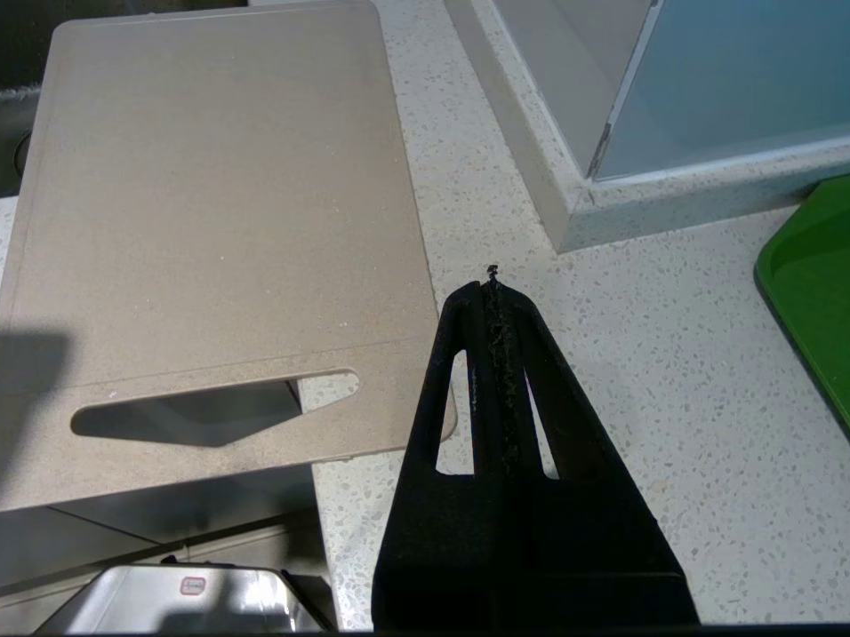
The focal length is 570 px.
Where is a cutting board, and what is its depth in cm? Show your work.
Pixel: (215, 267)
Edges: (5, 270), (416, 212)
Apparent size = √((416 - 5)² + (270 - 212)²) = 415 px
Real size ≈ 25.0 cm
Distance = focal length · real size / apparent size = 570 · 25.0 / 415 = 34.3 cm
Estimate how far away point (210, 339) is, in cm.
31.9
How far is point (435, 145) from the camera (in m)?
0.392
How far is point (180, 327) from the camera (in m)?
0.323
